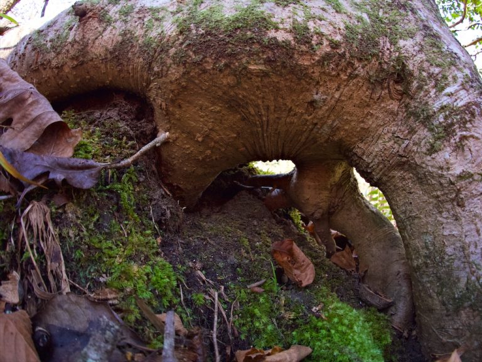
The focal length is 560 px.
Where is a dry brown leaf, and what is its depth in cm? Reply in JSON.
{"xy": [48, 244], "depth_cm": 57.6}
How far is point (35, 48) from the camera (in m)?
0.843
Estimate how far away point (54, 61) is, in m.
0.826
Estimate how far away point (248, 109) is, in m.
0.752
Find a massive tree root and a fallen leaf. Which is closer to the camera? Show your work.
Massive tree root: at (349, 219), depth ≈ 88.9 cm
Fallen leaf: at (78, 325), depth ≈ 50.7 cm
Comparison: 50.7 < 88.9
Closer: fallen leaf
